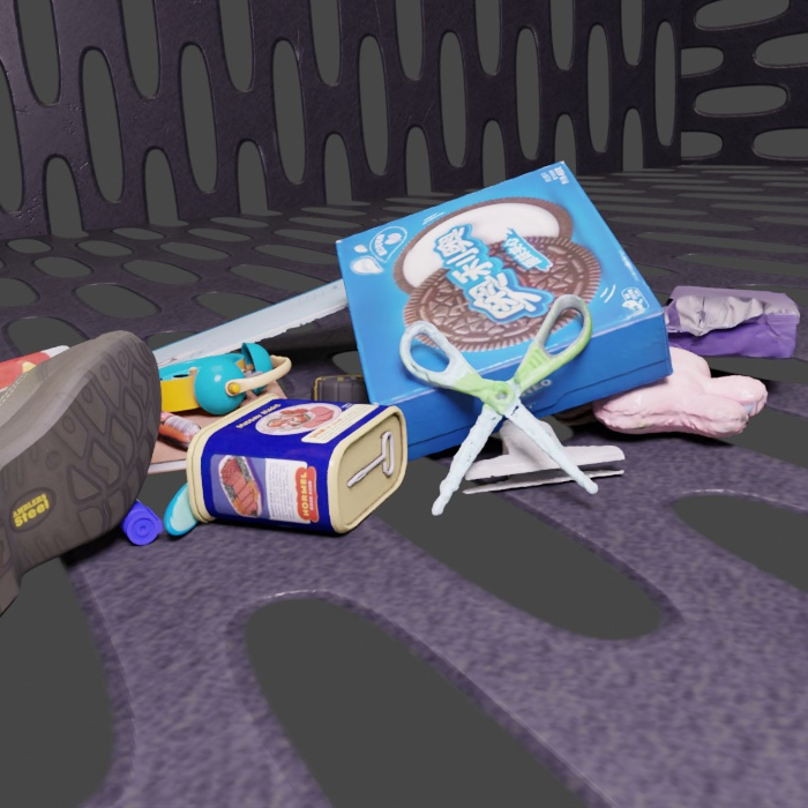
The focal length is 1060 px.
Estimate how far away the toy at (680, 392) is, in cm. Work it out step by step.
Edges: (595, 402), (761, 410)
Actual size ≈ 11.3 cm
Size in the image = √((761 − 595)² + (410 − 402)²) = 166 px
Distance from the camera = focal length × actual size / size in the image = 1060 × 11.3 / 166 = 72.2 cm
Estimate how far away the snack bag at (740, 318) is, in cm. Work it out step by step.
Edges: (664, 313), (799, 322)
Actual size ≈ 10.7 cm
Size in the image = √((799 − 664)² + (322 − 313)²) = 135 px
Distance from the camera = focal length × actual size / size in the image = 1060 × 10.7 / 135 = 84.0 cm
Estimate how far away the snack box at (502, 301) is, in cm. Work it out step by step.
Edges: (368, 398), (660, 304)
Actual size ≈ 22.3 cm
Size in the image = √((660 − 368)² + (398 − 304)²) = 307 px
Distance from the camera = focal length × actual size / size in the image = 1060 × 22.3 / 307 = 77.0 cm
